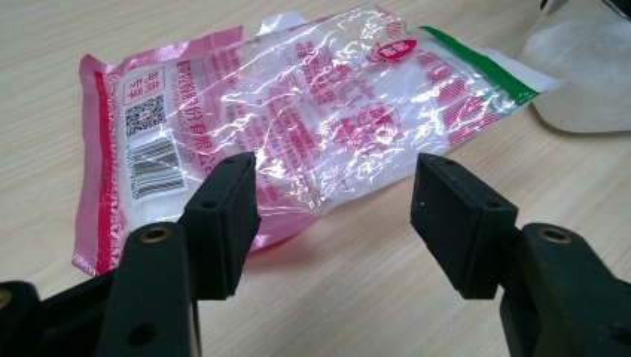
<question>What depth would a depth sensor at the camera report for the pink packet @ (x=313, y=118)?</question>
<answer>16.6 cm</answer>
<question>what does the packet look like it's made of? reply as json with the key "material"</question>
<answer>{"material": "plastic film"}</answer>
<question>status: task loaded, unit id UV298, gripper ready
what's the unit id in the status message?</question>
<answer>the unit id is UV298.</answer>
<question>In this picture, how far from the camera is the surface at (x=130, y=78)?</question>
<answer>18.7 cm</answer>
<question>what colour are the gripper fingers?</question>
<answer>black</answer>
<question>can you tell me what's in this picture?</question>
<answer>a shiny printed packet lies on a light wood-look surface, with two dark gripper fingers in front of it and a pale object at the right edge.</answer>
